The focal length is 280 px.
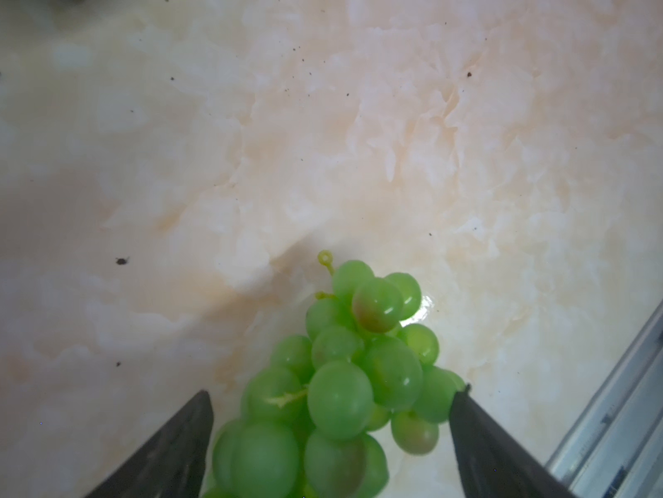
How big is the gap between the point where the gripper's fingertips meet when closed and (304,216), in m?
0.089

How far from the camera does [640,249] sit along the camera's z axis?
210 millimetres

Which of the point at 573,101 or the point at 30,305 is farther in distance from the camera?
the point at 573,101

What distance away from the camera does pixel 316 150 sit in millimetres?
156

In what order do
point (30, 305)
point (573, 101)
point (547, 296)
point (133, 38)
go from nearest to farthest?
point (30, 305) → point (133, 38) → point (547, 296) → point (573, 101)

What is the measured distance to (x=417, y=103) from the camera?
17.6 centimetres

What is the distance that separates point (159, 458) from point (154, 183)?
0.366 ft

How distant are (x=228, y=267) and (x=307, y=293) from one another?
0.042 m

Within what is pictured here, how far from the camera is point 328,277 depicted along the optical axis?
0.492ft

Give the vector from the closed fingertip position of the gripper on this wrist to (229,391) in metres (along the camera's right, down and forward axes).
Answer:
(-0.047, 0.013, 0.038)

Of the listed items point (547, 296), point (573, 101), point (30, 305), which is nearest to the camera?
point (30, 305)

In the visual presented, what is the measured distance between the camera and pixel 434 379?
0.099 m

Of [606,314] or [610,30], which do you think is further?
[610,30]

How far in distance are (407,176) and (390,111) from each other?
0.130 ft

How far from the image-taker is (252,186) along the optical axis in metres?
0.145

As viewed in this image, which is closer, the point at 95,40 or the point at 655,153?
the point at 95,40

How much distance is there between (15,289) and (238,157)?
10.8 centimetres

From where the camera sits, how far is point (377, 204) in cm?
16.2

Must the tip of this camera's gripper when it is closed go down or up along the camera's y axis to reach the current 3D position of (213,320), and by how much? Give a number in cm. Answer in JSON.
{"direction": "up", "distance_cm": 1.8}

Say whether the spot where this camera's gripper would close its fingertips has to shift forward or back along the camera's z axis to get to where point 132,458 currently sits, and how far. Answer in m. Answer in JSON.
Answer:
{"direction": "back", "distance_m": 0.028}

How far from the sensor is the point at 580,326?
7.41 inches

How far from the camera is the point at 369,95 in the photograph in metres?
0.168

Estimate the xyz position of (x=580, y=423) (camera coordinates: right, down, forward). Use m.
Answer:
(0.160, 0.104, 0.179)

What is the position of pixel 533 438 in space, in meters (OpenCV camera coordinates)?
(0.122, 0.107, 0.170)

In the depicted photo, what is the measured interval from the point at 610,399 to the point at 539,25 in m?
0.254

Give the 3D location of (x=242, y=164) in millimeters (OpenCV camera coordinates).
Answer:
(-47, -41, 145)

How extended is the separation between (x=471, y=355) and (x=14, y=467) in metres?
0.218
